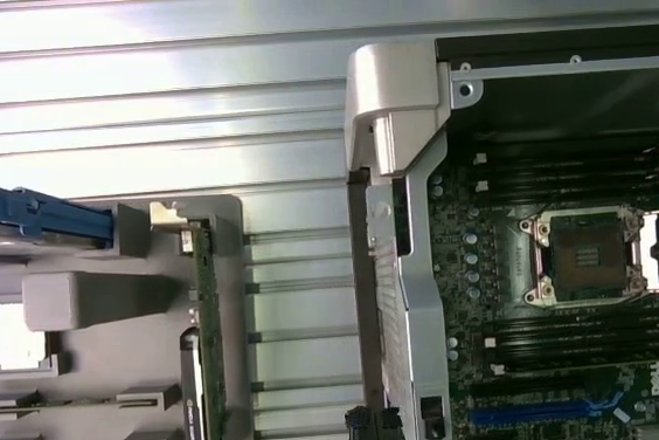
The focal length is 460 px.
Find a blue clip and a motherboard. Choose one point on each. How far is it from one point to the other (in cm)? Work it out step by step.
Blue clip: at (36, 214), depth ≈ 24.0 cm
Motherboard: at (578, 249), depth ≈ 35.4 cm
Gap in the image plane ≈ 34.3 cm
Depth gap = 35.4 - 24.0 = 11.4 cm
Straight-line distance = sqrt(gap in the image plane^2 + depth gap^2) = sqrt(34.3^2 + 11.4^2) = 36.1 cm
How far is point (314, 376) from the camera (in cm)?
37.0
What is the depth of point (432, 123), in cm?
20.4
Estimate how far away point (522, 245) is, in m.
0.354
